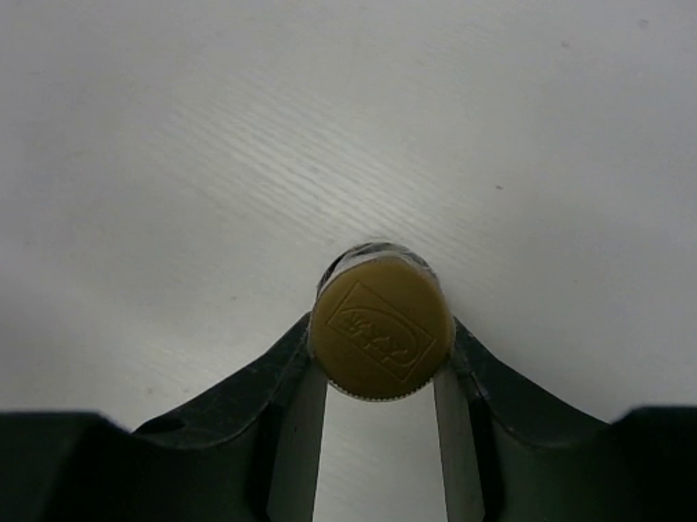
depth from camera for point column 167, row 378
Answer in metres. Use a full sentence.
The distance between the lens and point column 167, row 378 is 0.264 m.
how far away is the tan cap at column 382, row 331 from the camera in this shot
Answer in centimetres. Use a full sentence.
The camera sees the tan cap at column 382, row 331 at a depth of 10.4 cm.
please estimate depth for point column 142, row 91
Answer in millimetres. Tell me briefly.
Point column 142, row 91 is at a depth of 267 mm.
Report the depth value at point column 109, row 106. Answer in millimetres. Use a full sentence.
From the viewpoint of this photo, point column 109, row 106 is 268 mm away.
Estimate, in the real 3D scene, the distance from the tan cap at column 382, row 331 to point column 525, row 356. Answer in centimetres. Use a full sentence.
A string stretched from the tan cap at column 382, row 331 to point column 525, row 356 would measure 16.7 cm.
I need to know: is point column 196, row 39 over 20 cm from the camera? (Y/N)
Y.
